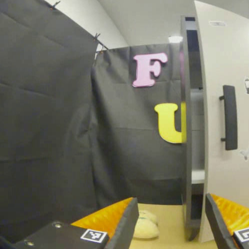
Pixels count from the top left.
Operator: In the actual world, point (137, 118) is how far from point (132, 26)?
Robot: roughly 2.613 m
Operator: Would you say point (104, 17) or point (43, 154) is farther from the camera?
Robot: Point (104, 17) is the farther one.
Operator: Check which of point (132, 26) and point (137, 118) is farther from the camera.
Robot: I'd go with point (132, 26).
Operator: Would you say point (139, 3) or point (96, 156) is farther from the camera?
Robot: That's point (139, 3).
